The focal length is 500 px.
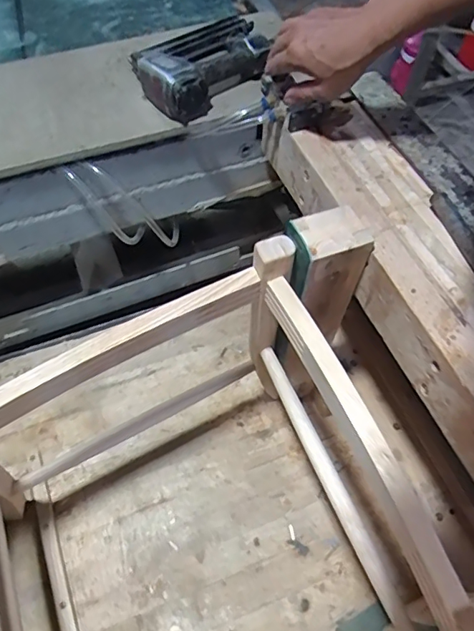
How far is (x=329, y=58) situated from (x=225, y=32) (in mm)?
318

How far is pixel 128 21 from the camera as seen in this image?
1.067 meters

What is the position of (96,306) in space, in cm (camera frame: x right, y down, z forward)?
(-28.2, -1.8, 99.7)

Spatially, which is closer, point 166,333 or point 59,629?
point 166,333

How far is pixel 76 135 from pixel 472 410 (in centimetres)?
59.4

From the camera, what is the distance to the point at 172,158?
30.14 inches

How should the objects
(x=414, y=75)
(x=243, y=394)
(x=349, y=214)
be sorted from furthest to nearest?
1. (x=414, y=75)
2. (x=243, y=394)
3. (x=349, y=214)

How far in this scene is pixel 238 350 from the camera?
3.303 ft

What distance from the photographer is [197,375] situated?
38.23 inches

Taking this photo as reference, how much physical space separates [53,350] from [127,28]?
69.6cm

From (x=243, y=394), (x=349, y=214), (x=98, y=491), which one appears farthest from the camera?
(x=243, y=394)

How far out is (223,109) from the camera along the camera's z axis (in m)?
0.729

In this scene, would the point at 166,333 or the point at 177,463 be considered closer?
the point at 166,333

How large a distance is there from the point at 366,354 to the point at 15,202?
64.8cm

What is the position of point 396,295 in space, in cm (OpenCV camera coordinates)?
(17.8, -2.2, 55.6)

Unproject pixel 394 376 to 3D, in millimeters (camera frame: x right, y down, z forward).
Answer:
(287, 111, 903)

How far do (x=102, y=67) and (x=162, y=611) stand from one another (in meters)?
0.866

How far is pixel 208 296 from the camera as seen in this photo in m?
0.570

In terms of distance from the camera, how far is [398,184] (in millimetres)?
639

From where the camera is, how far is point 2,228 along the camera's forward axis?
2.442 feet

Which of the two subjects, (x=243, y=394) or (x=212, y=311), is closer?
(x=212, y=311)

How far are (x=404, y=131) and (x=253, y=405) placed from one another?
1.757ft

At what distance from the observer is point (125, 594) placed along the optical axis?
77.0cm
